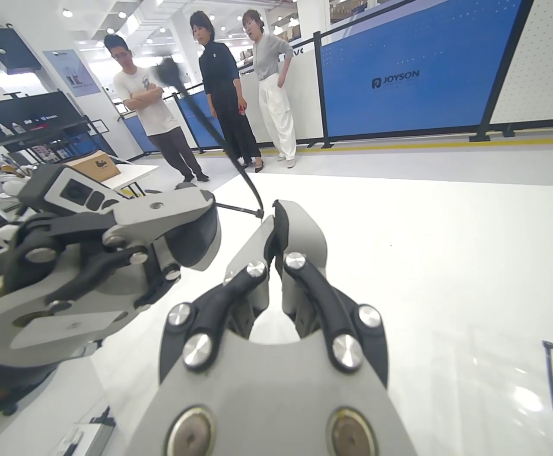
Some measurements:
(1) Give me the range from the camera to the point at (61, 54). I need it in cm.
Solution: 306.7 centimetres
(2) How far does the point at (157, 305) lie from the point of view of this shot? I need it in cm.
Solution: 32.4 centimetres
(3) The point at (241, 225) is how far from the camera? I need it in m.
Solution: 0.460 metres
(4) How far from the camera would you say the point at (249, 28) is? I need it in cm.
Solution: 164.5 centimetres
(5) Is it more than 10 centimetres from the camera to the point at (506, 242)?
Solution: yes
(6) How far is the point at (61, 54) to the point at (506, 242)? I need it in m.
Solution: 5.514 metres
